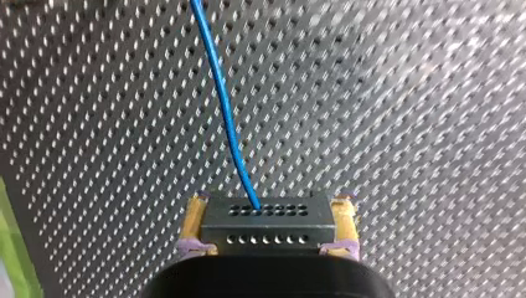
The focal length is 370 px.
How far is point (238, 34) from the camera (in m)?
0.351
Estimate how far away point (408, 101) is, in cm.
36.2
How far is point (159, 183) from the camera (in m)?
0.428
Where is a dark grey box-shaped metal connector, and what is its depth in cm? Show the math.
Pixel: (287, 227)
Endpoints: (201, 226), (333, 222)
Size in the image = √((333 - 201)² + (226 - 222)²) = 132 px
Actual size ≈ 4.1 cm
Distance from the camera = focal length · actual size / size in the image = 370 · 4.1 / 132 = 11.5 cm
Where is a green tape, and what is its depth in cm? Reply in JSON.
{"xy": [16, 263], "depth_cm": 50.3}
